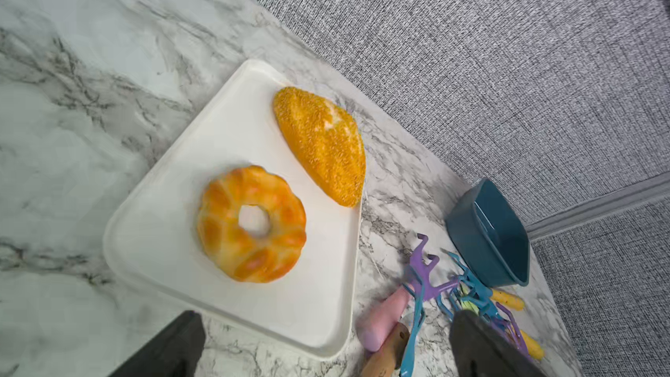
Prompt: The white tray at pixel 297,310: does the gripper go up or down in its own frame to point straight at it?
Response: down

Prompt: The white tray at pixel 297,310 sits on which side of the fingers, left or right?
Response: left

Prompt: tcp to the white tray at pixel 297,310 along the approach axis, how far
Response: 0.101 meters

